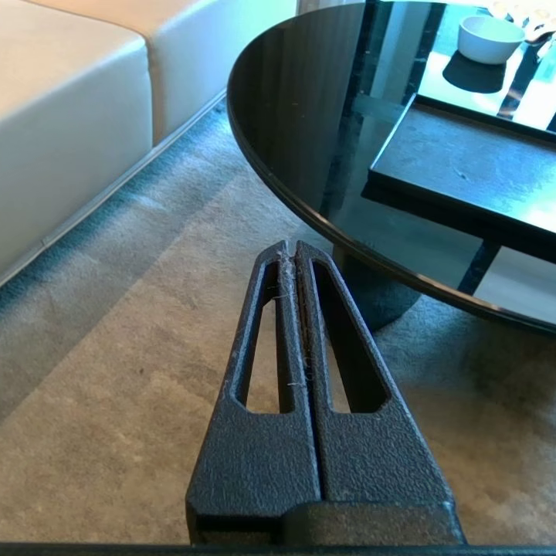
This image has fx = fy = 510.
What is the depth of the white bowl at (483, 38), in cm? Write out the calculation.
Actual size: about 10.4 cm
Opposite edges: (459, 33), (516, 47)
Apparent size = sqrt((516 - 459)^2 + (47 - 33)^2) = 59 px
Depth = focal length * actual size / apparent size = 510 * 10.4 / 59 = 89.9 cm
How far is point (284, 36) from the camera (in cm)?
92.5
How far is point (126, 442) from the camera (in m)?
0.851
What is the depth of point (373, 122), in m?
0.746
